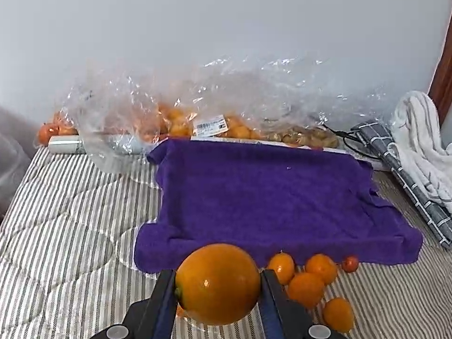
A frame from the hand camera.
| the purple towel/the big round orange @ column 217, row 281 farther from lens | the purple towel |
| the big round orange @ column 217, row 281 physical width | 32 mm |
